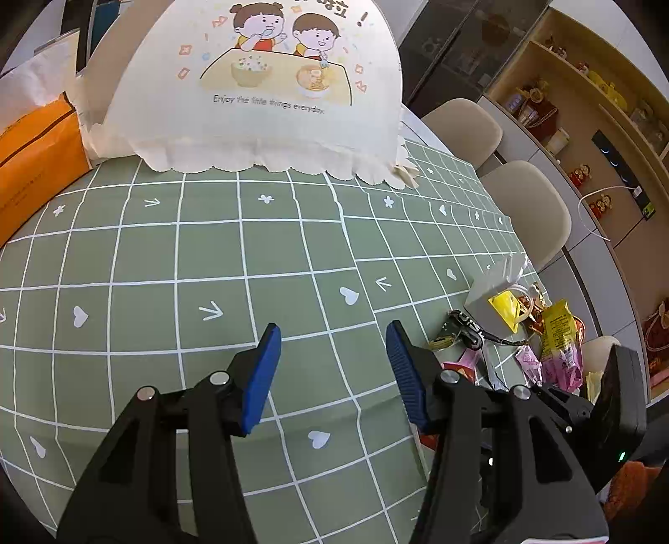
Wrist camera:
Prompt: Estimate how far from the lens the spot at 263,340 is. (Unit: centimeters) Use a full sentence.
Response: From where the picture was taken, the spot at 263,340 is about 9.9 cm away.

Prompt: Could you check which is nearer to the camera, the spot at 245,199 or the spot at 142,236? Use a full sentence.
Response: Of the spot at 245,199 and the spot at 142,236, the one in front from the camera's view is the spot at 142,236.

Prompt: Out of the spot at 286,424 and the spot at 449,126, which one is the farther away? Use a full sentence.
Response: For the spot at 286,424 versus the spot at 449,126, the deeper object is the spot at 449,126.

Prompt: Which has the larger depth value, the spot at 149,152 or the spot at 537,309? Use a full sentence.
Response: Given the spot at 149,152 and the spot at 537,309, the farther one from the lens is the spot at 537,309.

